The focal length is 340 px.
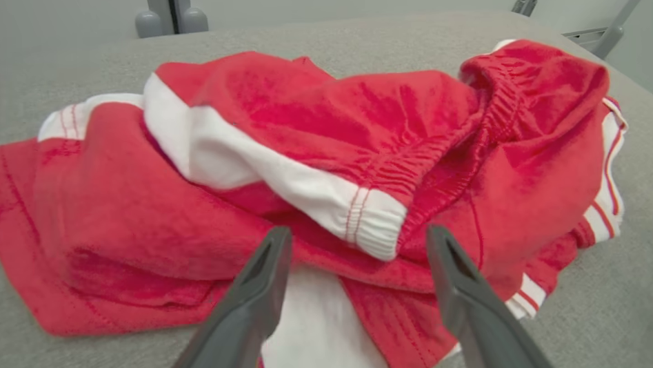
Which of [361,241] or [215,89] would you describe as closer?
[361,241]

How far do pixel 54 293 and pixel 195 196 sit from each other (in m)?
0.072

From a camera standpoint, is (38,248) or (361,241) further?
(38,248)

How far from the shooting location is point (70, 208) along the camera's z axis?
141 millimetres

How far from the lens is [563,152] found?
0.156 m

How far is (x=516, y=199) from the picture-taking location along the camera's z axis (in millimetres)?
142

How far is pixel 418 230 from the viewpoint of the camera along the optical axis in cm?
13.7

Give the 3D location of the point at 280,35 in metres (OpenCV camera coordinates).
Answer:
(-0.044, -0.146, 0.353)

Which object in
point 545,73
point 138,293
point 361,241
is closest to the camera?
point 361,241

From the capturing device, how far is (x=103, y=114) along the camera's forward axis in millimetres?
165

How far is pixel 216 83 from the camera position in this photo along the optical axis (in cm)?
15.4

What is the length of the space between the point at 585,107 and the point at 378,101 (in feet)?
0.368

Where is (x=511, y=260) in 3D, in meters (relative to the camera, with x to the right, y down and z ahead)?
(0.079, 0.033, 0.135)

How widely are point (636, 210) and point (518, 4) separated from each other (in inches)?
40.26

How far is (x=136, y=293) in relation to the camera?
14.5 centimetres

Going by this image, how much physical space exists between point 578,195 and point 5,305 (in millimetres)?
257

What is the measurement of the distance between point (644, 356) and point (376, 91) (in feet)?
0.711

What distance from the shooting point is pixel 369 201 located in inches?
4.50

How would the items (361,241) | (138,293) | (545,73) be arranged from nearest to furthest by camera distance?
1. (361,241)
2. (138,293)
3. (545,73)

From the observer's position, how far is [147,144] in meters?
0.152

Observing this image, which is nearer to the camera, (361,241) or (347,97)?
(361,241)

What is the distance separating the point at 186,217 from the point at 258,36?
263 millimetres

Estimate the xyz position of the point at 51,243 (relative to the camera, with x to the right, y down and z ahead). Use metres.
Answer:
(-0.109, 0.024, 0.143)
